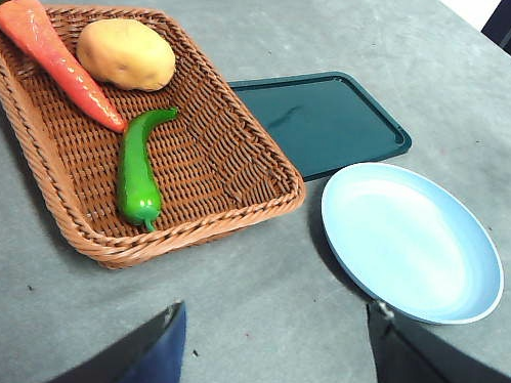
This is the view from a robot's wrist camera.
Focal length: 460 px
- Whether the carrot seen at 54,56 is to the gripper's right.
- nope
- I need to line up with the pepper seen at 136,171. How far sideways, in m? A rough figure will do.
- left: 0.11 m
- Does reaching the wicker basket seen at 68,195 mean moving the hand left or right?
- left
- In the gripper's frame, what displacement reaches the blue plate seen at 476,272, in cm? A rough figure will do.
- right: 21 cm / down: 15 cm / forward: 33 cm
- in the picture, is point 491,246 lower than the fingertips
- nope
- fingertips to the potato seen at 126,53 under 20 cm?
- nope
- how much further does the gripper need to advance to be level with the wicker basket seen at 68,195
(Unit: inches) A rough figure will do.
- approximately 7 in
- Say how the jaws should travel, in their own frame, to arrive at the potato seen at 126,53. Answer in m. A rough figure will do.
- left: 0.14 m / up: 0.07 m / forward: 0.34 m
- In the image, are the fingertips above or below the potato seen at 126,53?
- below
